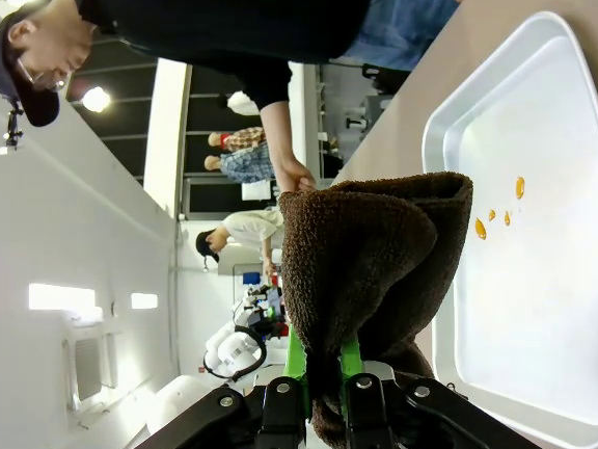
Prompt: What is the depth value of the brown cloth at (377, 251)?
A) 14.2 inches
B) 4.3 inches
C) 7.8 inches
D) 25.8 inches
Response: B) 4.3 inches

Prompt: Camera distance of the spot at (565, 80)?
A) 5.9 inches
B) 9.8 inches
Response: B) 9.8 inches

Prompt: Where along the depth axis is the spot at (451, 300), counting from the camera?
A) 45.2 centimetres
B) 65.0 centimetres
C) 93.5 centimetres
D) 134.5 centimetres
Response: A) 45.2 centimetres

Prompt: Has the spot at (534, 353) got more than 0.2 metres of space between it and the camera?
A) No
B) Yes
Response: B) Yes

